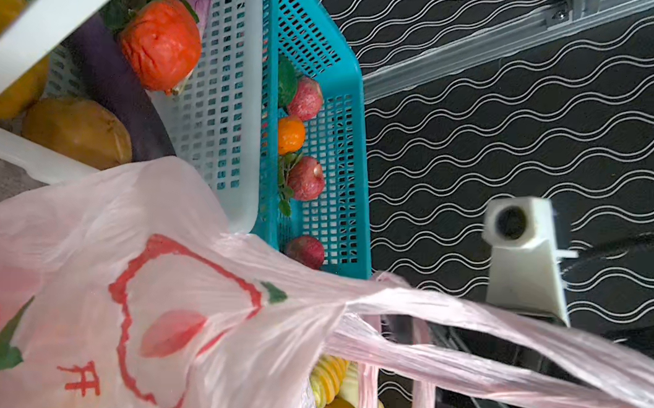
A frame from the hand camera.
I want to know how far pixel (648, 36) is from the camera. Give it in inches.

28.8

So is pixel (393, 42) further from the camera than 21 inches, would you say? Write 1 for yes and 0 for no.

1

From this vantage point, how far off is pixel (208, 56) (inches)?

16.3

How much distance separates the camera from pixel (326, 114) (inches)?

27.1

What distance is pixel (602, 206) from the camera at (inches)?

27.7

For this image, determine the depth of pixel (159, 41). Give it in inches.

12.9

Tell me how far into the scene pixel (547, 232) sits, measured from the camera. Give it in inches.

12.0

